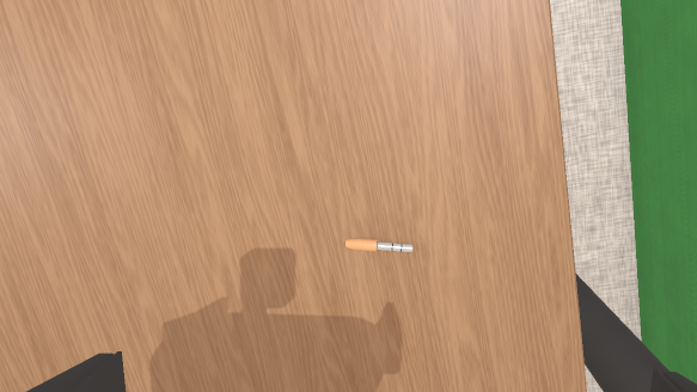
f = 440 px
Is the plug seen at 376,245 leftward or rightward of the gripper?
Left
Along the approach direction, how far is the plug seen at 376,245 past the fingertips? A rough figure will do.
26 cm
